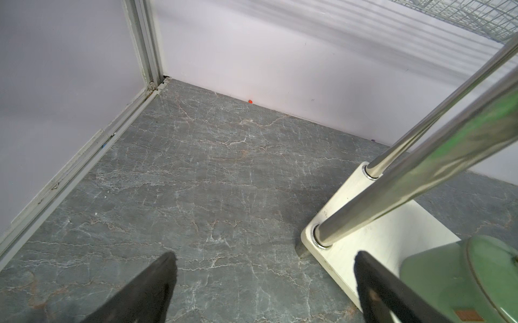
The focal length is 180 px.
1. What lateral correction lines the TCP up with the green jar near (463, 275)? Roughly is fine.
0.18 m right.
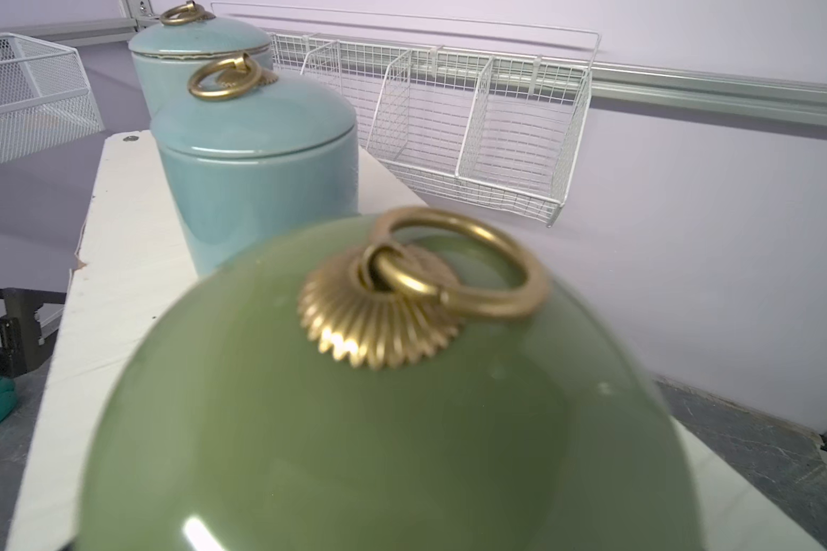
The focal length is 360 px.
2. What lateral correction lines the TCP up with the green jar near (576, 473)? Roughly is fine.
0.04 m right.
